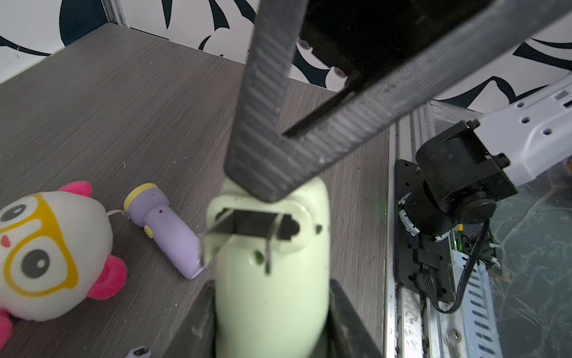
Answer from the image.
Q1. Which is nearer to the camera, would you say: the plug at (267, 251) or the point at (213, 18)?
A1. the plug at (267, 251)

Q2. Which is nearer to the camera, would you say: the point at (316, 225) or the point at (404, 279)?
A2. the point at (316, 225)

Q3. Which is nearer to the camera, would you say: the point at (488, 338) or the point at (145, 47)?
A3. the point at (488, 338)

